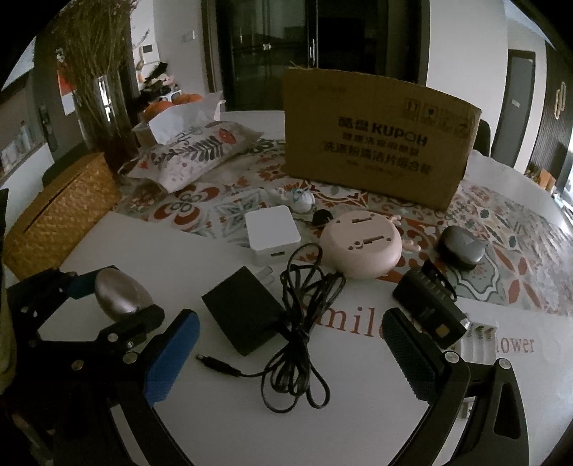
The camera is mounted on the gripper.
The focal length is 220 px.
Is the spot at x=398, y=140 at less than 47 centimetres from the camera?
Yes
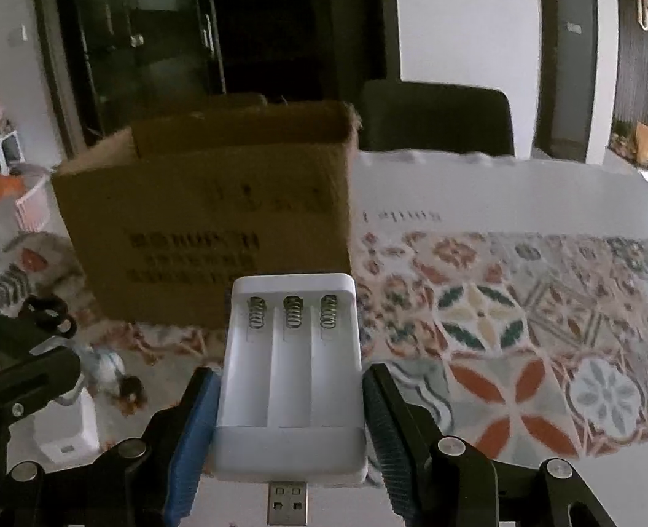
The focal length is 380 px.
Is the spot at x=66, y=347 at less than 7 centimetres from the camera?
No
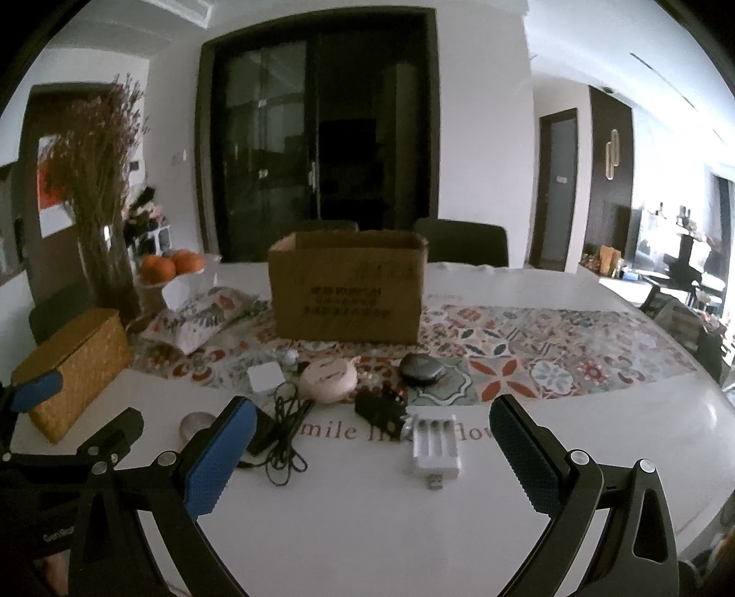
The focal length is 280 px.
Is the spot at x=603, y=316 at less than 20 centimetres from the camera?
No
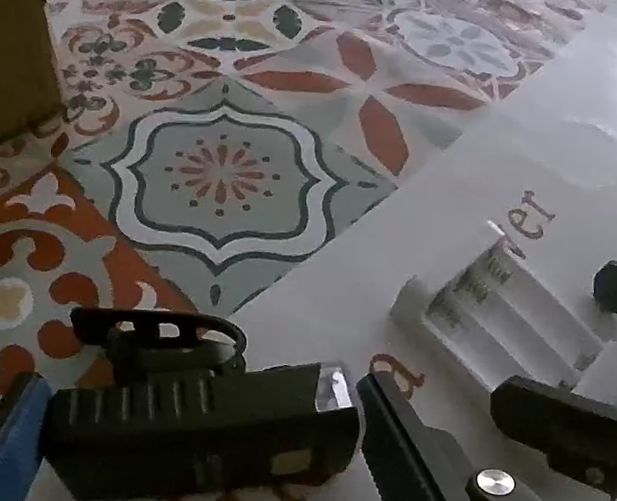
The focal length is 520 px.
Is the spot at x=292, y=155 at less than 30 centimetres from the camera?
Yes
